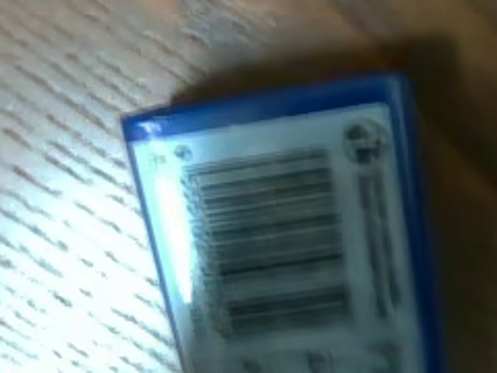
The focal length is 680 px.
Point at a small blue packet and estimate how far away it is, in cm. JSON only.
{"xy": [280, 170], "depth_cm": 8.7}
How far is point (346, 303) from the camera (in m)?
0.092
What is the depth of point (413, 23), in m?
0.102
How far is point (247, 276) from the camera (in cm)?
9.1
